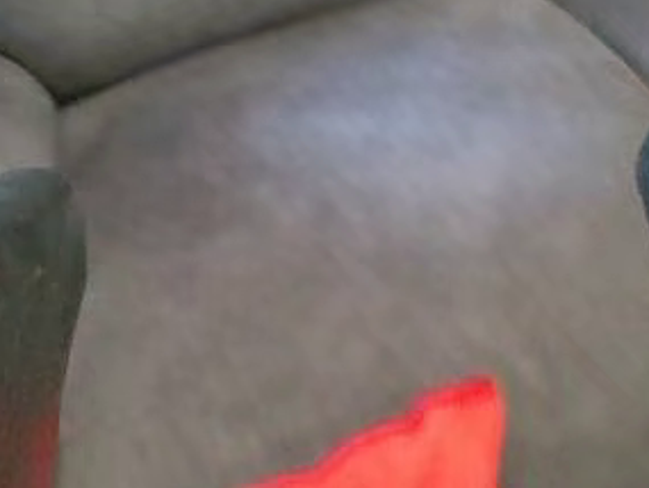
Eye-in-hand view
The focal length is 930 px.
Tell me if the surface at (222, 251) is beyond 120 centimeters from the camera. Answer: no
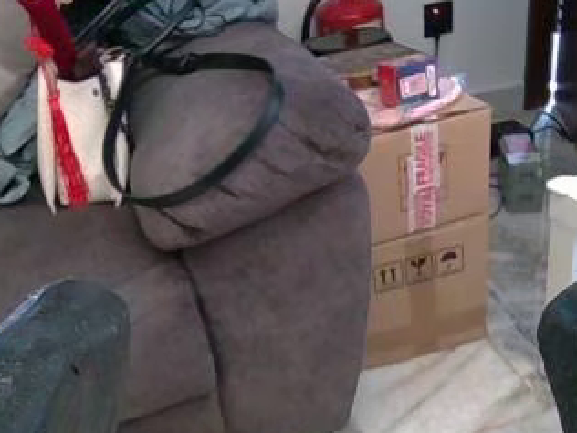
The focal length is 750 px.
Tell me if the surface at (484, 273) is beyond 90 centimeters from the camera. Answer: yes
